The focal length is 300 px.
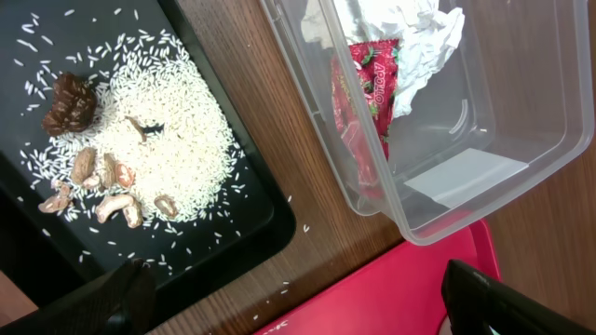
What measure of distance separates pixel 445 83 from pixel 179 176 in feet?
0.90

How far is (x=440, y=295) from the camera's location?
36.9 centimetres

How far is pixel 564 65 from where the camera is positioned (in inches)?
9.18

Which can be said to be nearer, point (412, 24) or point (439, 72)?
point (412, 24)

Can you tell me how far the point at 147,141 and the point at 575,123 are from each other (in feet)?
1.12

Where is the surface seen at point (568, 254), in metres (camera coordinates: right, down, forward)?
(0.389, 0.124, 0.432)

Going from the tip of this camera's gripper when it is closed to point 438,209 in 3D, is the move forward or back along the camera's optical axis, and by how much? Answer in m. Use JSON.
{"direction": "forward", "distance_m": 0.142}

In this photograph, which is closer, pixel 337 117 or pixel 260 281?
pixel 337 117

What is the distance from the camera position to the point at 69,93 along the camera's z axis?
198 millimetres

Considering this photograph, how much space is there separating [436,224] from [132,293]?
0.20 m

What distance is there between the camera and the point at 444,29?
27.0 cm

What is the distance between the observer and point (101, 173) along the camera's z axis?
0.756 ft

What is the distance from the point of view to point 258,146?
10.59 inches

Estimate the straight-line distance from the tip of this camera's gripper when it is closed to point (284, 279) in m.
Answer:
0.22

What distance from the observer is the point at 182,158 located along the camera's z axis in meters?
0.25

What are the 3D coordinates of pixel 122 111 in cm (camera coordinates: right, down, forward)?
(-13.5, -4.4, 22.9)

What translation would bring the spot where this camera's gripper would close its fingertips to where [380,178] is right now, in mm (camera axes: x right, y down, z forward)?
(53, -28, 99)

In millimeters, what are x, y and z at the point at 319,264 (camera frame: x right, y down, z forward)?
(21, 99, 312)

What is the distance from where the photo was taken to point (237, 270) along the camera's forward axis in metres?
0.27

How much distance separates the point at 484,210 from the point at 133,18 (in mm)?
296

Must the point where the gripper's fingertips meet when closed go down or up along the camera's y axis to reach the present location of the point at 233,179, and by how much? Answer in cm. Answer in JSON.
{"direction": "up", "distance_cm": 2.5}

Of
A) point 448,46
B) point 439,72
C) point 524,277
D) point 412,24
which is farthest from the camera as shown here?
point 524,277

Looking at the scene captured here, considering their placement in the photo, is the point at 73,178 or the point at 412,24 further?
the point at 412,24

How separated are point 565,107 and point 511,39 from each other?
0.08 meters

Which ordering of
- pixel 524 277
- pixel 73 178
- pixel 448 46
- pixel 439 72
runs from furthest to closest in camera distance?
pixel 524 277, pixel 439 72, pixel 448 46, pixel 73 178

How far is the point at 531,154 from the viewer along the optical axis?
0.827 ft

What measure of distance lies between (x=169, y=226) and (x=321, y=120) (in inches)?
6.43
